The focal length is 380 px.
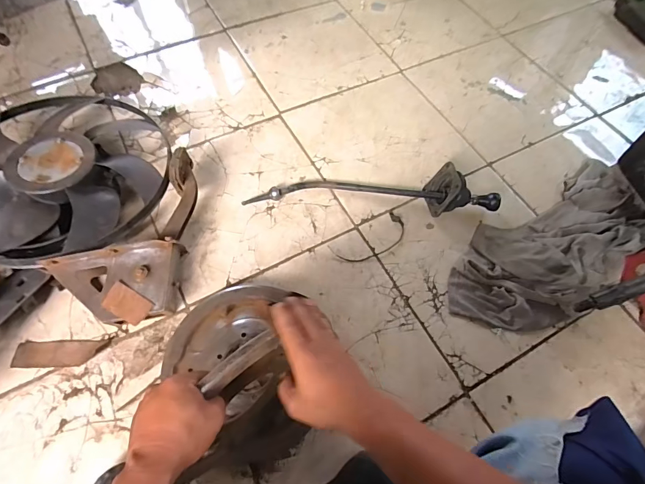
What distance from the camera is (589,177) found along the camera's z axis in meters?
0.90

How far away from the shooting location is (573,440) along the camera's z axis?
337 mm

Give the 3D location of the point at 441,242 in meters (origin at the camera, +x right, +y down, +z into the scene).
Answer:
(0.269, 0.001, 0.846)

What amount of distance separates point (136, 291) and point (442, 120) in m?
0.84

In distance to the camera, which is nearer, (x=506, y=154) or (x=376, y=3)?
(x=506, y=154)

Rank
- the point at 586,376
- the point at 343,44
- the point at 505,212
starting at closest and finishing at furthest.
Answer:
the point at 586,376 < the point at 505,212 < the point at 343,44

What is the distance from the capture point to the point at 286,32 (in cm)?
111.5

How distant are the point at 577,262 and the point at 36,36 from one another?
1536 millimetres

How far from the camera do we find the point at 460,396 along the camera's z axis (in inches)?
27.65

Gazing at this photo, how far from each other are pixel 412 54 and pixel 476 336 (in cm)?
81.3

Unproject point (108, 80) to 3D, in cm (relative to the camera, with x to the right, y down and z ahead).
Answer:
(-59.0, -44.5, 103.5)

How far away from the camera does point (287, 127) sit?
3.222 ft

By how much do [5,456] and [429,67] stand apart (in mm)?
1276

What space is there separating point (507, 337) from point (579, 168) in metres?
0.48

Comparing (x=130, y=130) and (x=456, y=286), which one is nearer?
(x=456, y=286)

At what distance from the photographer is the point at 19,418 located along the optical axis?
65.1 centimetres

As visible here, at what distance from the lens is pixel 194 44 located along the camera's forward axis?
1096mm

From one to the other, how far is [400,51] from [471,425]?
988 mm

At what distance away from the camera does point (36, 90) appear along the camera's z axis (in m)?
1.00

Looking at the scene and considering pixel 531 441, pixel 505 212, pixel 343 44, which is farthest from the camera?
pixel 343 44

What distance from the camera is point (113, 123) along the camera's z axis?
3.141 feet

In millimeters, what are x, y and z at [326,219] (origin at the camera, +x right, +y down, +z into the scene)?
(9, -51, 866)

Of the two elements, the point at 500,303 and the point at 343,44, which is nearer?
the point at 500,303
